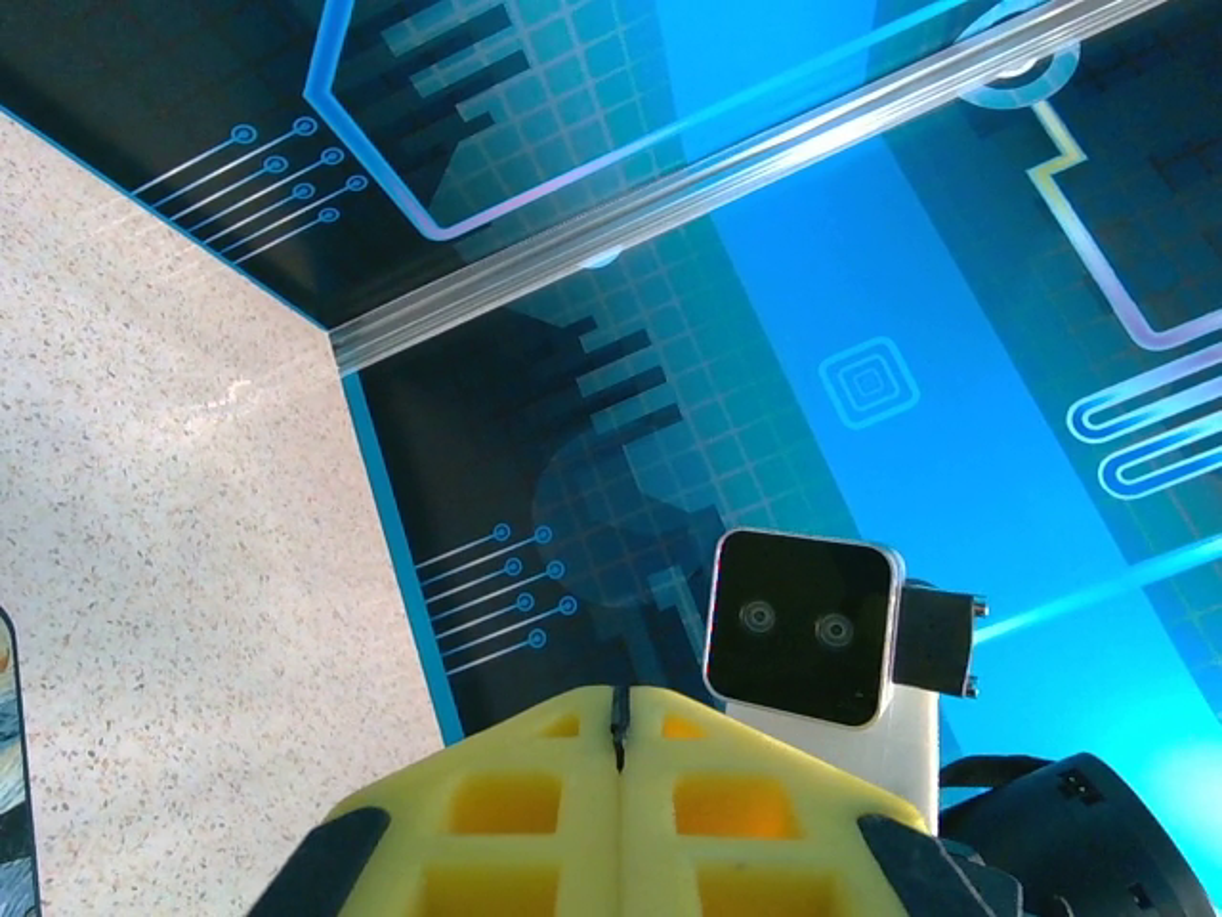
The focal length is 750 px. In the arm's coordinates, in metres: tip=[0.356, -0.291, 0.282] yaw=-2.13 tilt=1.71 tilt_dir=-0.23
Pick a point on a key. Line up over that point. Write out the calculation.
Key: at (617, 726)
Where the gripper would land: left of the image
Error right in the image ≈ -0.008 m, after correcting for the viewing angle (in raw pixels, the point is right of the landing spot)
Error up in the image ≈ -0.014 m
Image right, in the arm's axes = (cos(yaw), sin(yaw)) = (cos(-2.13), sin(-2.13)) = (-0.531, -0.848)
Image up, in the arm's axes = (-sin(yaw), cos(yaw)) = (0.848, -0.531)
Move = error right × image right + error up × image up = -0.008 × (-0.531, -0.848) + (-0.014) × (0.848, -0.531) = (-0.008, 0.014) m
Goal = tip + move = (0.356, -0.291) + (-0.008, 0.014) = (0.348, -0.277) m
Distance to move = √((-0.008)² + 0.014²) = 0.016 m
Lined up before the move (within 0.02 m)? 0.016 < 0.02, so yes
